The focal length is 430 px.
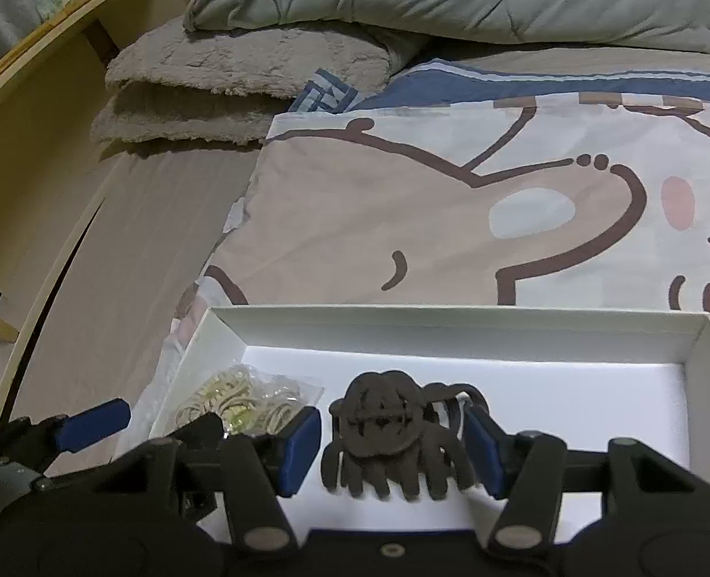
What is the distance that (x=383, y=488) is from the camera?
204 millimetres

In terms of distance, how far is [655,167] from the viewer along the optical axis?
25.9 centimetres

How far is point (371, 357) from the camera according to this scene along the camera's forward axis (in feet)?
0.905

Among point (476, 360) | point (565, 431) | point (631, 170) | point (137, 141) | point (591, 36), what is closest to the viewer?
point (565, 431)

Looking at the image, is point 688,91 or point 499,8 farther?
point 499,8

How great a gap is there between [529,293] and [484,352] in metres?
0.055

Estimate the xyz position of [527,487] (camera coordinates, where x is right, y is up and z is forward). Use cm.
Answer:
(3.0, -3.5, 6.5)

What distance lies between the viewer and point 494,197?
1.032 ft

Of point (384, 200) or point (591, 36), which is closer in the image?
point (384, 200)

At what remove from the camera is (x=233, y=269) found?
34.8cm

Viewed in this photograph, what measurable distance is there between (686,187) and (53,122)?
39.93 inches

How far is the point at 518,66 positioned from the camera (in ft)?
1.432

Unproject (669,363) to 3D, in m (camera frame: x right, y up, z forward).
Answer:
(0.176, -0.041, 0.192)

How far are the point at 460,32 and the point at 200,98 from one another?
35.5 cm

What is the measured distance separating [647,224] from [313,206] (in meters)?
0.269

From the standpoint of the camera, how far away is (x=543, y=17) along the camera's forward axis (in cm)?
40.5

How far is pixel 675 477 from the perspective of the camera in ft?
0.195

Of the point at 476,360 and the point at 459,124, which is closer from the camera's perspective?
the point at 476,360

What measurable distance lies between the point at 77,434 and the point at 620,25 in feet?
2.086

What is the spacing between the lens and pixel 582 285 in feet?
0.812

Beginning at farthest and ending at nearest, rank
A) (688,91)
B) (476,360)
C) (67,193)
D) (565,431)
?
(67,193) > (688,91) > (476,360) > (565,431)

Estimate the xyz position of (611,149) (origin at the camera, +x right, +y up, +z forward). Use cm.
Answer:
(19.9, 11.4, 28.4)

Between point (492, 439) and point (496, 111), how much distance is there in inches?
13.23
